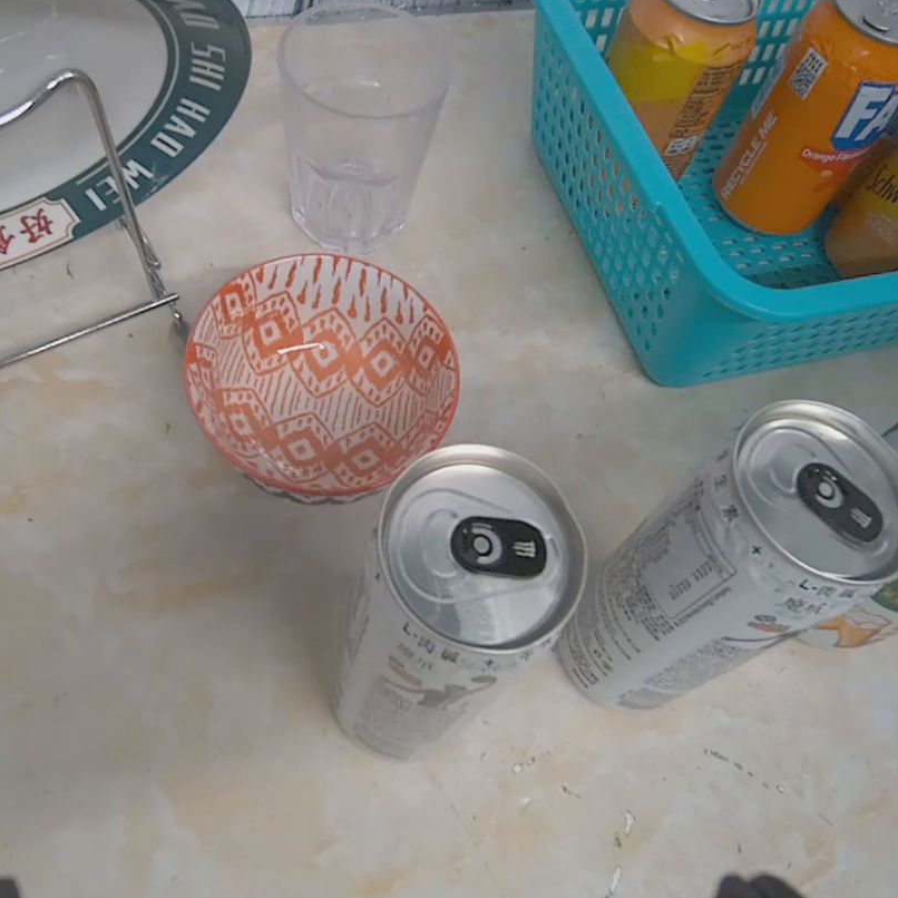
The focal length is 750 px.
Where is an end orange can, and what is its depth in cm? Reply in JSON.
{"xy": [850, 74], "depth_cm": 35.8}
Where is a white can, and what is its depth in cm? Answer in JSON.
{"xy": [471, 584], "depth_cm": 18.5}
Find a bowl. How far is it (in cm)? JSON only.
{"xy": [323, 365], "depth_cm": 35.9}
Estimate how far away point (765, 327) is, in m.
0.319
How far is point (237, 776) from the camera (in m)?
0.289
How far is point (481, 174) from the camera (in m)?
0.452
